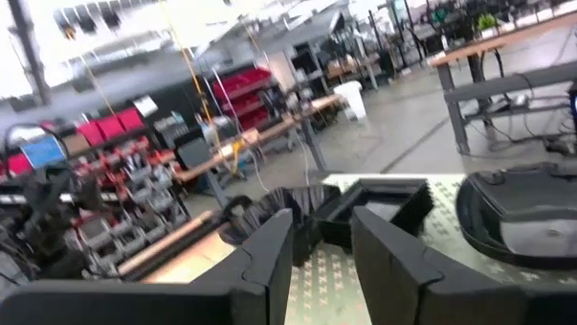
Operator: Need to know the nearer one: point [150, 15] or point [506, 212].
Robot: point [506, 212]
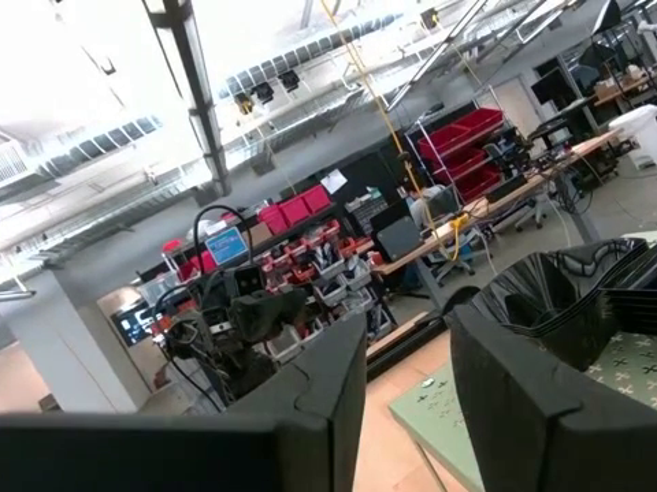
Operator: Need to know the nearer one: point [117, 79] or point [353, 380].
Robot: point [353, 380]
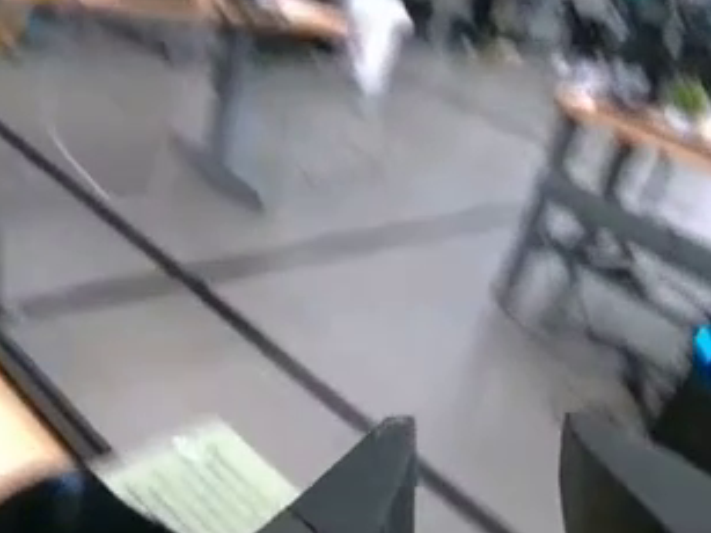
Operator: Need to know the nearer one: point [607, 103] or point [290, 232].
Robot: point [607, 103]
